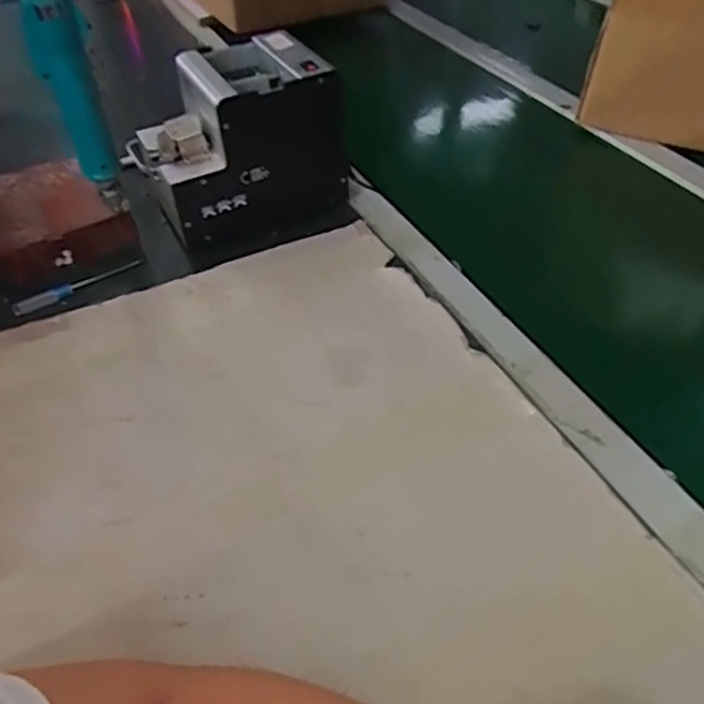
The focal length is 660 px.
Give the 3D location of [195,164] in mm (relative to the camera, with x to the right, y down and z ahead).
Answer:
(-149, -178, 630)

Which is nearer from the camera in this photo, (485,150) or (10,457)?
(10,457)

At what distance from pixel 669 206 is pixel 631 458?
47.9 centimetres

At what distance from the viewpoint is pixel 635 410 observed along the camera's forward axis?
93.6 centimetres

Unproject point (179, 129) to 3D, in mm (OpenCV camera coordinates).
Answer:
(-163, -210, 628)

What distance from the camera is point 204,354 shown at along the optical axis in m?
0.550

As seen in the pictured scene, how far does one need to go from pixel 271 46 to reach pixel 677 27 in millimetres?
419

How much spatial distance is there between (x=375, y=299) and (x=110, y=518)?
0.920 ft

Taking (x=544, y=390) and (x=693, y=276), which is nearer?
(x=544, y=390)

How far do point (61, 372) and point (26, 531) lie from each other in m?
0.157

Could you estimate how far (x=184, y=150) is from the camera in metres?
0.622

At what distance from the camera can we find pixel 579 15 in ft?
4.237

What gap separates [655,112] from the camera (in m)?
0.760

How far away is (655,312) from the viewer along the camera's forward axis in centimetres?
89.1

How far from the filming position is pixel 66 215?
69.4cm

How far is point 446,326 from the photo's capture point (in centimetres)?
56.1

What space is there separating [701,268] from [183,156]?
0.648m

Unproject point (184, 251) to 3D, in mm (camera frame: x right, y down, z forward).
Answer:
(-163, -98, 646)

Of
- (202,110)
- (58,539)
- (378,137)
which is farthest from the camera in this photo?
(378,137)

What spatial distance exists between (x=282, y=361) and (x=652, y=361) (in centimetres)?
59.7

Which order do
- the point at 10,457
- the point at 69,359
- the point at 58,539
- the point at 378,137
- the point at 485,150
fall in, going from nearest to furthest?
the point at 58,539 < the point at 10,457 < the point at 69,359 < the point at 378,137 < the point at 485,150

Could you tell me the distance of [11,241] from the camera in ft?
1.977

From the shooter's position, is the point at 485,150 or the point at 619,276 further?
the point at 485,150
